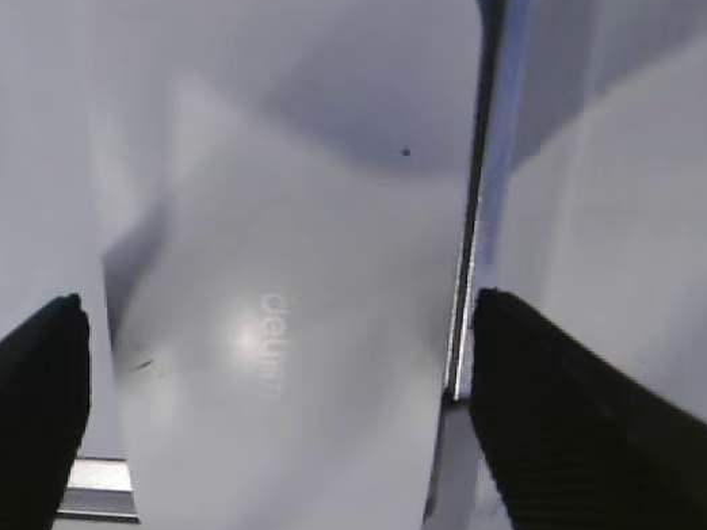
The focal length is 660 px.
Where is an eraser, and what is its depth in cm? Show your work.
Pixel: (287, 235)
Edge pixels: (106, 239), (462, 239)
Size in pixels = 462 - 106 = 356 px
True size ≈ 6.2 cm
Distance from the camera = focal length × true size / size in pixels = 660 × 6.2 / 356 = 11.5 cm
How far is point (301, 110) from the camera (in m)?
0.109
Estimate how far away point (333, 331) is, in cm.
12.2
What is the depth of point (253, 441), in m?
0.134
